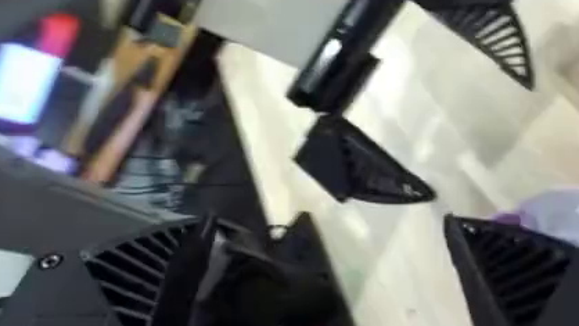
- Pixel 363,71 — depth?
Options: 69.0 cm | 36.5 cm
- 36.5 cm
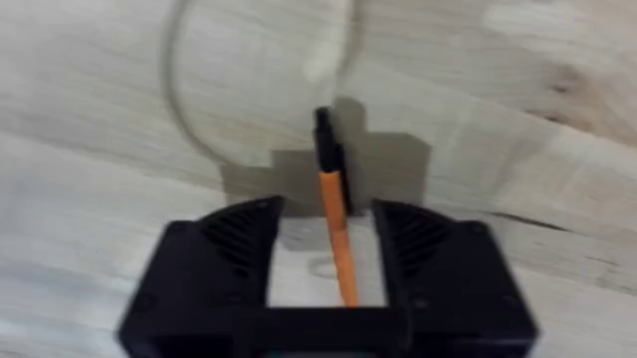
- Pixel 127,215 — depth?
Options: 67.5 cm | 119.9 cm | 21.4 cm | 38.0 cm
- 21.4 cm
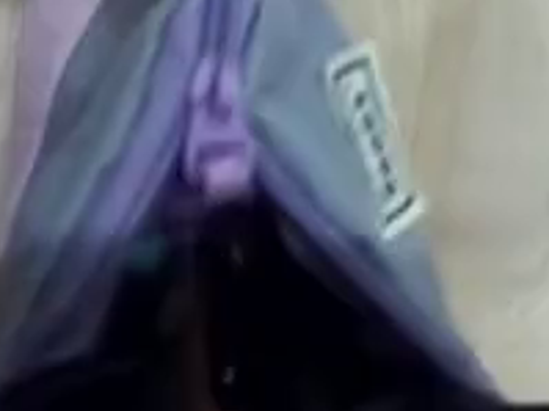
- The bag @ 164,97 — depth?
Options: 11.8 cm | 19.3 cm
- 19.3 cm
